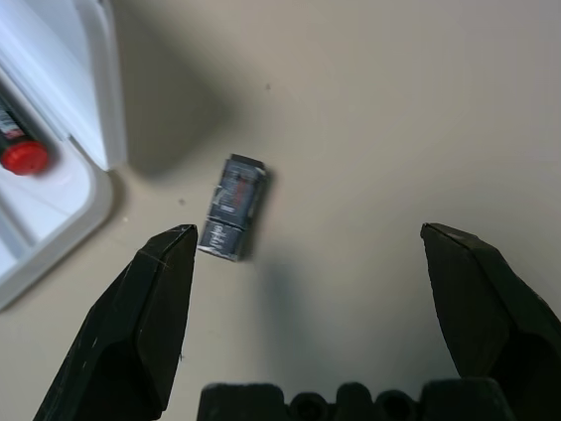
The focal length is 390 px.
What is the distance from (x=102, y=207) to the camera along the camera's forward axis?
172mm

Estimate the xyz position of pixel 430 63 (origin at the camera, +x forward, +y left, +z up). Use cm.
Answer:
(18.4, -7.0, 6.9)

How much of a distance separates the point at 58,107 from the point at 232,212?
9.6cm

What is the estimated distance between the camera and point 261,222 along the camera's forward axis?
0.171 m

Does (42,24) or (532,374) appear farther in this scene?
(42,24)

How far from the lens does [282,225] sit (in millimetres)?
171

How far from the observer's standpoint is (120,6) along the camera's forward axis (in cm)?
20.0

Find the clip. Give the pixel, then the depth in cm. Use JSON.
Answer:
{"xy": [232, 207], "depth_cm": 16.5}

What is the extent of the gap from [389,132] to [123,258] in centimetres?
13.1

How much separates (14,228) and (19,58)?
0.081 metres

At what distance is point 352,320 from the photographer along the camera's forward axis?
0.162m

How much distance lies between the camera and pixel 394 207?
0.559 ft

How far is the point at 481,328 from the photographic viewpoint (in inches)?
3.35

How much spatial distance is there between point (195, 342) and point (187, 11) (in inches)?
6.27

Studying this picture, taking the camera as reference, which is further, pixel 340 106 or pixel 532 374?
pixel 340 106

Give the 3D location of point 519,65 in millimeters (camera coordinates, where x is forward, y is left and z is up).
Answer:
(182, -111, 68)

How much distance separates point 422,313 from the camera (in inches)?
6.33
